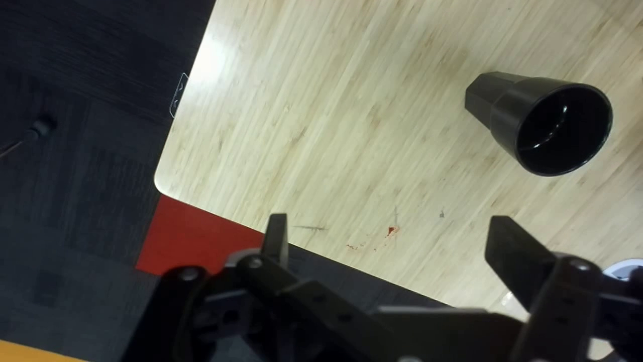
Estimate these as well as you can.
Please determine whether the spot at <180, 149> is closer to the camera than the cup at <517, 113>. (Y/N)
N

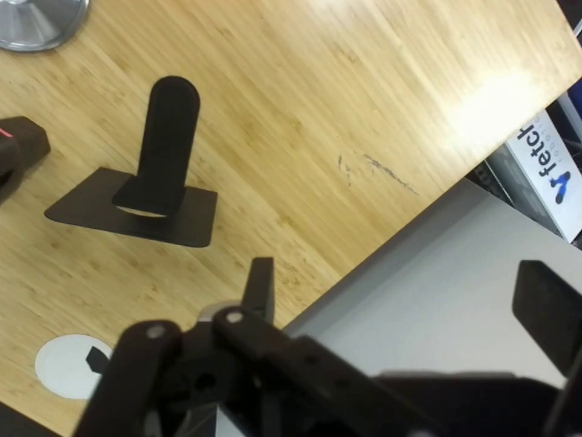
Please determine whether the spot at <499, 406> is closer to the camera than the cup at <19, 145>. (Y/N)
Y

